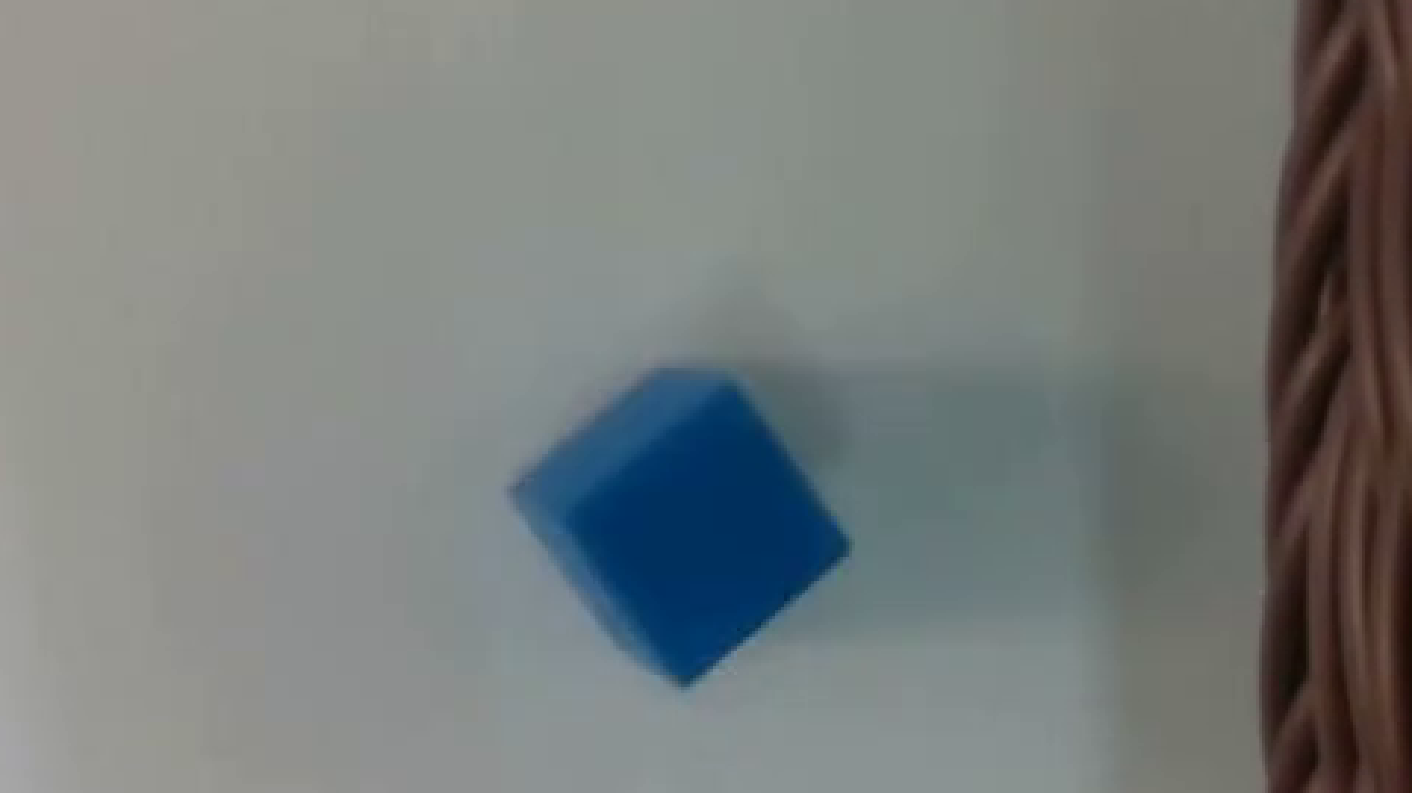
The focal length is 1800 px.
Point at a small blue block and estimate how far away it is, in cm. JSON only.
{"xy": [676, 511], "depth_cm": 23.6}
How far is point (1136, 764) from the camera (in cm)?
29.5
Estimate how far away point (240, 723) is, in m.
0.24
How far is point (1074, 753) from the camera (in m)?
0.29
